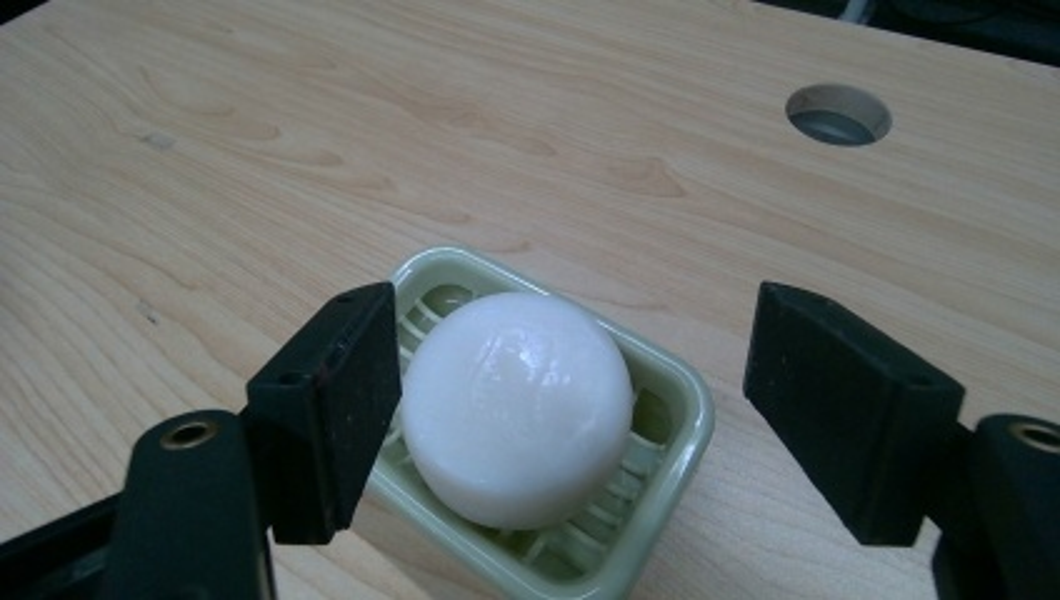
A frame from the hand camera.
object width the round white soap bar: 6 centimeters.
the round white soap bar depth (from camera): 14 centimeters.
range the soap dish seen at [576, 558] to the round white soap bar seen at [516, 403]: 5 centimeters.
